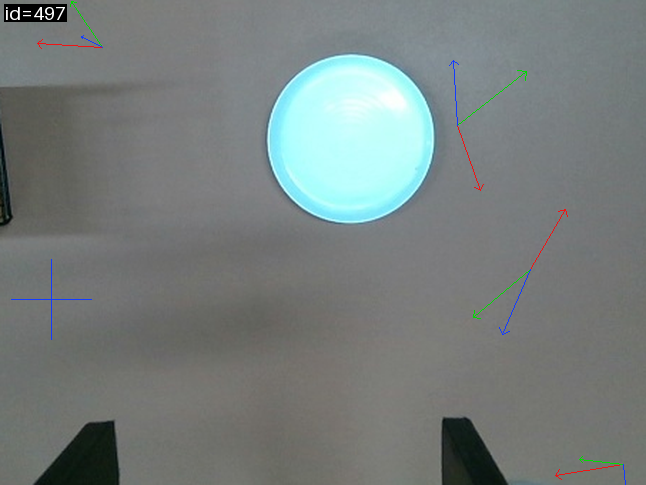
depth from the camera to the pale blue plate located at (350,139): 62 cm
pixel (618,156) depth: 62 cm
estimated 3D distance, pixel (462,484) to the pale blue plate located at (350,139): 53 cm
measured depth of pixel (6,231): 65 cm
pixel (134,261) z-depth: 66 cm
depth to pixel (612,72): 61 cm
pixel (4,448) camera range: 70 cm
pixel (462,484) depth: 13 cm
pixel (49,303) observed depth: 67 cm
